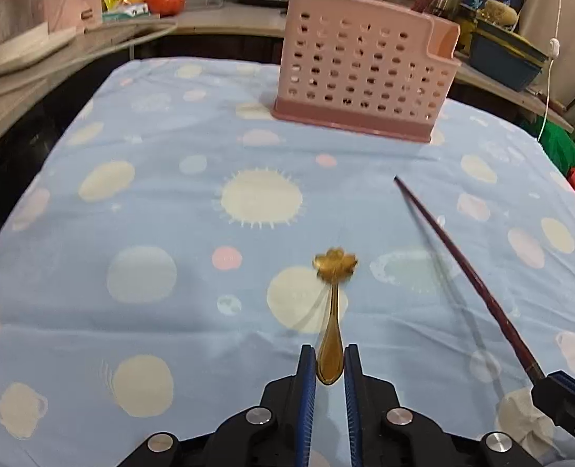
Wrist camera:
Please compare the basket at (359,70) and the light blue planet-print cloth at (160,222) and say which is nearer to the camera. The light blue planet-print cloth.
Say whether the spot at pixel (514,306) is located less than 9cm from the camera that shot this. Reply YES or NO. NO.
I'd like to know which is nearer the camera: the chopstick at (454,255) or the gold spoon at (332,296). The gold spoon.
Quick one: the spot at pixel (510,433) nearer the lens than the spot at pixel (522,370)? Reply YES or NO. YES.
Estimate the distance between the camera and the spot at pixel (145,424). 12.9cm.
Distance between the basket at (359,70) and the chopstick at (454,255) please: 20.0cm.
